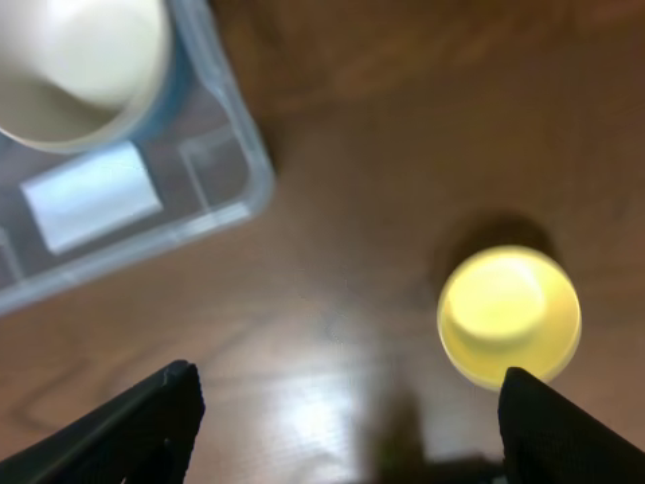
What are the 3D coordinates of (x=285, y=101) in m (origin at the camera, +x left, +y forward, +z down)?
(0.034, 0.408, -0.131)

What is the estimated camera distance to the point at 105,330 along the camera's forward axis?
448 mm

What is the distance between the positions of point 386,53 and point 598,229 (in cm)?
25.4

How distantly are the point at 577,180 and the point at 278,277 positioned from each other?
11.48 inches

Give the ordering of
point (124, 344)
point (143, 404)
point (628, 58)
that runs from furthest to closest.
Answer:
1. point (124, 344)
2. point (628, 58)
3. point (143, 404)

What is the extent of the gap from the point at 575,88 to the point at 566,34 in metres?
0.048

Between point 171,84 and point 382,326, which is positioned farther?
point 382,326

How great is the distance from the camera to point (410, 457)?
427mm

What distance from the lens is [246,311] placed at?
0.431m

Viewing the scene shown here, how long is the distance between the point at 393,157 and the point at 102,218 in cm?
28.6

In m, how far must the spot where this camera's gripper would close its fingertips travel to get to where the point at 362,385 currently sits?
0.349

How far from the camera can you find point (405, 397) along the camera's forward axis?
1.384 ft

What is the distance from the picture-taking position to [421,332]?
16.31 inches

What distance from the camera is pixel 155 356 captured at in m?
0.445

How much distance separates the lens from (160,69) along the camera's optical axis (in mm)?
311

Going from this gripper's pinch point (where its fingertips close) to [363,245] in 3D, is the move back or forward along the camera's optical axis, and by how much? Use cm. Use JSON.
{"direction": "forward", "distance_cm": 31.8}

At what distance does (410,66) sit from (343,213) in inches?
5.79

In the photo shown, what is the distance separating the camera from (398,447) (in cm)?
42.7

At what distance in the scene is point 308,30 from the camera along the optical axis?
399mm

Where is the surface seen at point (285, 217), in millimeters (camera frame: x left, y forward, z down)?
(35, 418, -24)

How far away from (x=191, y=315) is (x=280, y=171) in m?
0.167

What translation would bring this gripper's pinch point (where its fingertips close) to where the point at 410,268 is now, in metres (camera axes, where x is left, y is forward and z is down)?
(-0.079, 0.315, -0.010)

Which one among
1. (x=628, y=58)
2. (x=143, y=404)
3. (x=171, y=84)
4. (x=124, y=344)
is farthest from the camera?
(x=124, y=344)

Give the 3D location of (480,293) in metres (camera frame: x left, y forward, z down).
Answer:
(-0.149, 0.403, 0.049)

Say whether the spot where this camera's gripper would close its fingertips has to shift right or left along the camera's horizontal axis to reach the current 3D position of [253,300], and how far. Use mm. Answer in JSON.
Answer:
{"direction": "left", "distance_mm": 71}

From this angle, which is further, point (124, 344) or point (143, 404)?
point (124, 344)
